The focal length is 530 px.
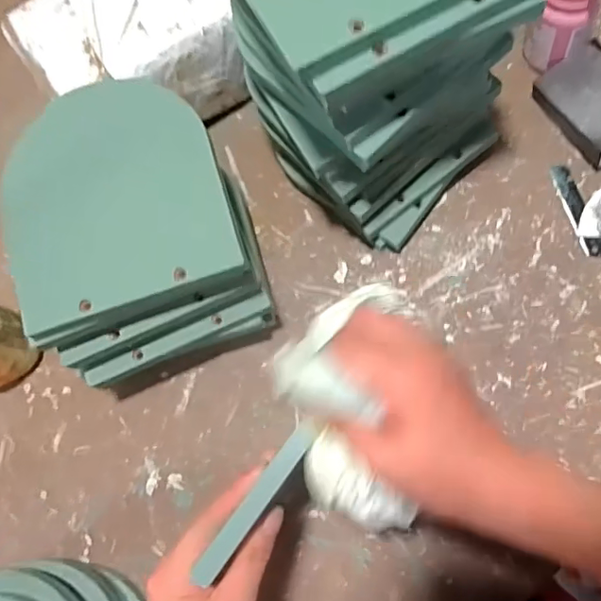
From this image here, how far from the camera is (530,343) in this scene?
41.9cm

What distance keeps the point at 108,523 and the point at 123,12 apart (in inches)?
16.15

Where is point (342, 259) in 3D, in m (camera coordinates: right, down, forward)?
(0.042, -0.036, 0.485)

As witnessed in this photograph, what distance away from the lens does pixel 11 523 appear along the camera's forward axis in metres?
0.48

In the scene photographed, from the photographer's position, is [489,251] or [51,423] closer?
[489,251]

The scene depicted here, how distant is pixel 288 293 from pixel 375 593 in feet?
0.85

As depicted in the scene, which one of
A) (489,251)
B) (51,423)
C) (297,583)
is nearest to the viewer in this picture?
(297,583)

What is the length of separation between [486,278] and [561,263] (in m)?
0.07

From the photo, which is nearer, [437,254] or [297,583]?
[297,583]

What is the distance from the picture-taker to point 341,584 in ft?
1.30

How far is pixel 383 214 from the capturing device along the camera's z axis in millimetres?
446

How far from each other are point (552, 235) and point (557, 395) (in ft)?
0.47

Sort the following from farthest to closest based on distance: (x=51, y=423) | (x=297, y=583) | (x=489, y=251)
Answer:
1. (x=51, y=423)
2. (x=489, y=251)
3. (x=297, y=583)

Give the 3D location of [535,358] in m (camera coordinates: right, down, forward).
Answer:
(0.199, 0.049, 0.414)

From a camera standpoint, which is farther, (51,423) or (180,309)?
(51,423)

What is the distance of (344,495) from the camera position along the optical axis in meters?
0.28

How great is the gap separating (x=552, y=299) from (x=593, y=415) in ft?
0.34

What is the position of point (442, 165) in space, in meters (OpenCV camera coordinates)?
(0.125, -0.115, 0.451)

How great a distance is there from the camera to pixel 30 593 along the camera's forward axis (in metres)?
0.40

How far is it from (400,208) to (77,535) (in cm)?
37.8

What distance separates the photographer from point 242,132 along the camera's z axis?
554 millimetres

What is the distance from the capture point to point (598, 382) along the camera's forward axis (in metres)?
0.39

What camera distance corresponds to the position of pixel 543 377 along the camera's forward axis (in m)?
0.41
